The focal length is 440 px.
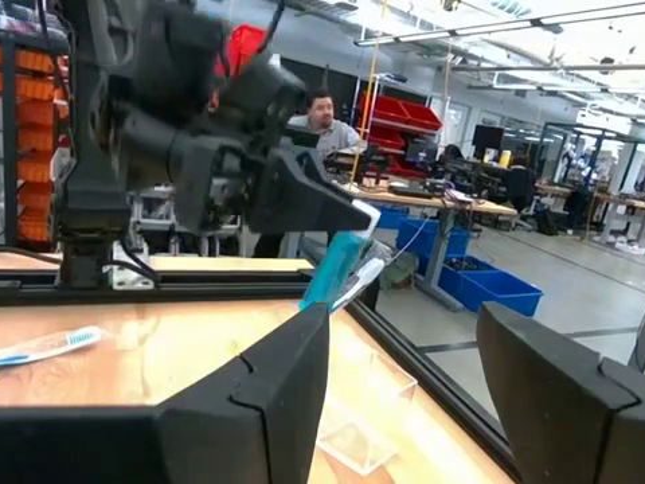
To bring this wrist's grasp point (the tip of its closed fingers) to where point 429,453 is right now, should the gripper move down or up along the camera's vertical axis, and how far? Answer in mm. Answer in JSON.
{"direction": "down", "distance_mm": 186}

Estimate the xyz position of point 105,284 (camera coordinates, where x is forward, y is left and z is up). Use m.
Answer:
(0.604, 0.288, -0.057)

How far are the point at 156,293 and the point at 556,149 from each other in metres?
5.955

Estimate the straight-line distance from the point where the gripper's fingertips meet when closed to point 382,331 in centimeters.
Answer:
52.1

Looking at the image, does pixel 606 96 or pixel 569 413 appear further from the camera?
pixel 606 96

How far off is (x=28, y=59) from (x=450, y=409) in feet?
8.093

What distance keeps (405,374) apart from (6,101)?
96.42 inches

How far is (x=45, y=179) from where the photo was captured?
2.295m

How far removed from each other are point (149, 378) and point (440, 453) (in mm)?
303

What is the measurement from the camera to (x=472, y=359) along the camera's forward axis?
2.387 m

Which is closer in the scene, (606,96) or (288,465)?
(288,465)

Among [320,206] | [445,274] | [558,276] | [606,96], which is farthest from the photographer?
[606,96]

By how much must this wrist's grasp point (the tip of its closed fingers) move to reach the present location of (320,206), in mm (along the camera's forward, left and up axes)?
(191, 21, 43)

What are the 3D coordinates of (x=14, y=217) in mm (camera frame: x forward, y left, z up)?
(2354, 1573, 127)

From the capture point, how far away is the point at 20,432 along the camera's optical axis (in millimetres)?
37

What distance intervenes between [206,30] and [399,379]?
1.390ft

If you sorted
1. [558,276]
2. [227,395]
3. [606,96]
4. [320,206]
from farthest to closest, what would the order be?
[606,96], [558,276], [320,206], [227,395]

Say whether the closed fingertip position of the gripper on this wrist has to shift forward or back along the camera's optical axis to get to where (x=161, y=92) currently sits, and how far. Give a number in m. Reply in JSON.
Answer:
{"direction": "forward", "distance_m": 0.224}

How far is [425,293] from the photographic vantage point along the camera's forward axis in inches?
128.86

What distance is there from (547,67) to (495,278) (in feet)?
11.179

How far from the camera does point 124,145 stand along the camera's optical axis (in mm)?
348

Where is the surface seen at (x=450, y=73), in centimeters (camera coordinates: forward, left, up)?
(527.8, -160.6, 210.2)

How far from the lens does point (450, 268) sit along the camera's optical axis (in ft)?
10.482

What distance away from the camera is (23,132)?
224.0cm

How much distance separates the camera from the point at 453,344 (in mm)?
2536

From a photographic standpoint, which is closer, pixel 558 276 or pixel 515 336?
pixel 515 336

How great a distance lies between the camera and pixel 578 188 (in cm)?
538.9
